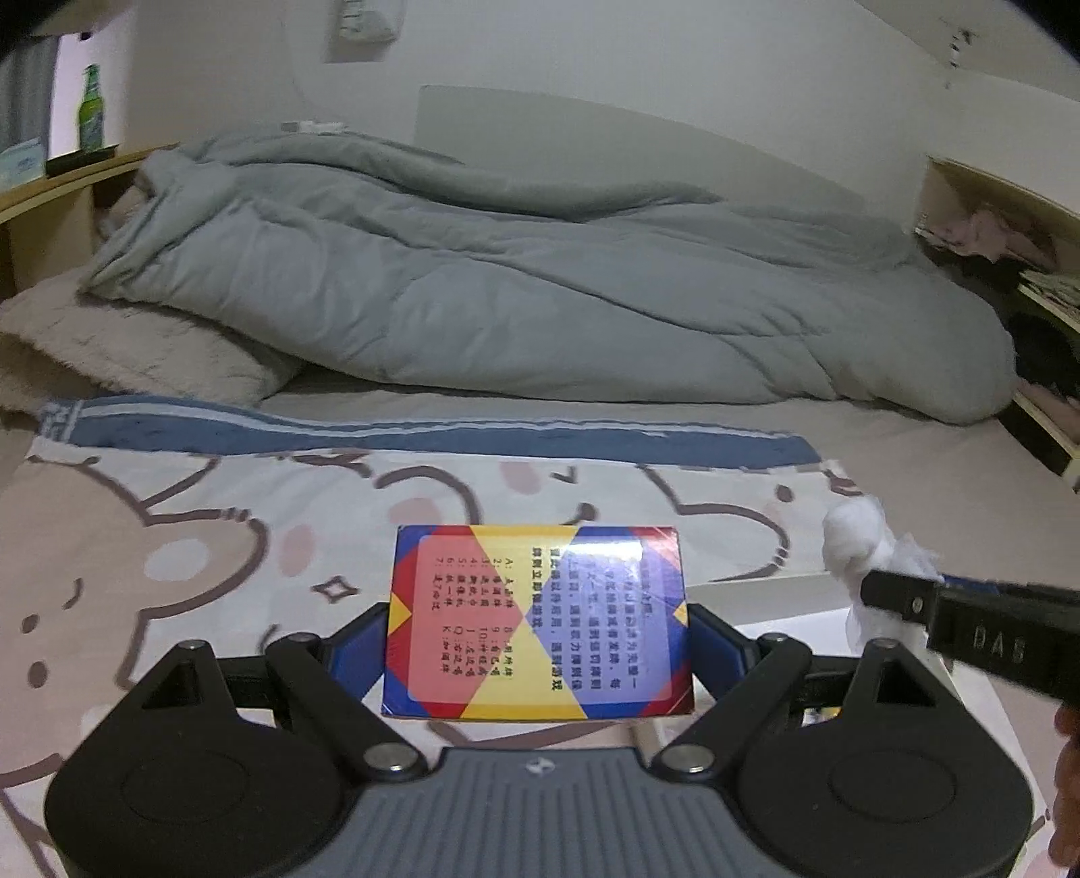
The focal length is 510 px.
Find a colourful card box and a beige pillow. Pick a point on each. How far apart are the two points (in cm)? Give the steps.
Colourful card box: pixel (538, 622), depth ~ 12.5 cm
Beige pillow: pixel (136, 352), depth ~ 41.0 cm
Offset in the image plane ~ 48.7 cm
Depth offset = 41.0 - 12.5 = 28.5 cm
Straight-line distance = sqrt(offset in the image plane**2 + depth offset**2) = sqrt(48.7**2 + 28.5**2) = 56.4 cm
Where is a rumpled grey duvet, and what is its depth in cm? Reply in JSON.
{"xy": [541, 291], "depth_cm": 62.5}
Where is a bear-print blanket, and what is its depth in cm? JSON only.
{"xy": [203, 541], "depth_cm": 36.5}
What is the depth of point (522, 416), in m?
0.597
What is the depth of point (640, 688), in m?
0.119
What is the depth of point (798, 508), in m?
0.514
